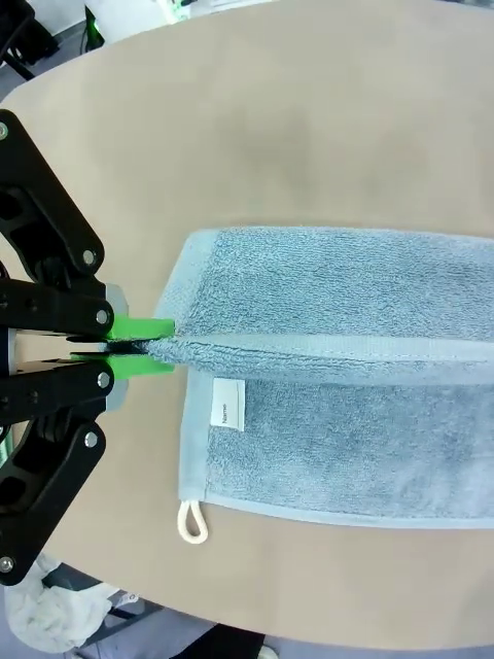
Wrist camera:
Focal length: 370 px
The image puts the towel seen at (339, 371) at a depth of 14 cm.
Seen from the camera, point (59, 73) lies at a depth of 40 cm.
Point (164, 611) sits 109 cm from the camera.
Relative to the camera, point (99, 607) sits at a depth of 75 cm.
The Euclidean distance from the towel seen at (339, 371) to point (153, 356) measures 7 cm.
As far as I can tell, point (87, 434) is 10 cm from the camera.
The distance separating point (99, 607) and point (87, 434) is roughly 102 cm.
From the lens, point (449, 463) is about 19 cm away.
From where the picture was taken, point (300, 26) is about 29 cm away.
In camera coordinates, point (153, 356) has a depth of 13 cm.
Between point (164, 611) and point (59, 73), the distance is 156 cm.
